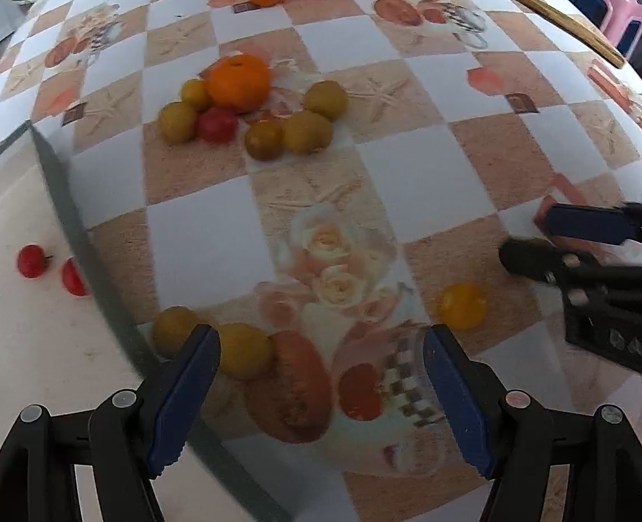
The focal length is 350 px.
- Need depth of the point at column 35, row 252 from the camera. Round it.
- 15 centimeters.
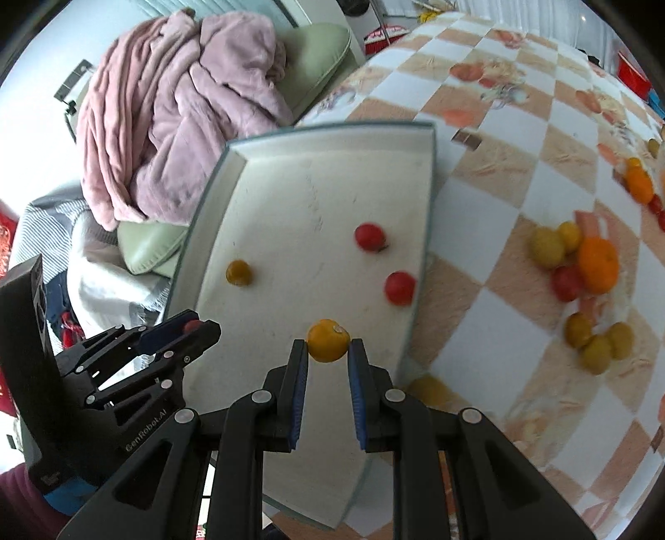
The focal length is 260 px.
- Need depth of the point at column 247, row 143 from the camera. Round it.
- 23 centimeters.
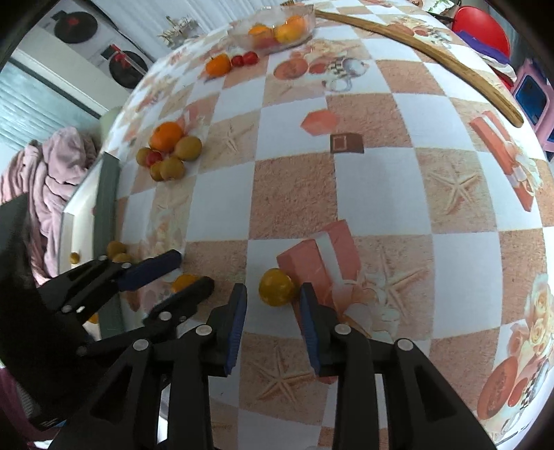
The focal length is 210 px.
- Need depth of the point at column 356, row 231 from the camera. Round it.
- 13 centimeters.
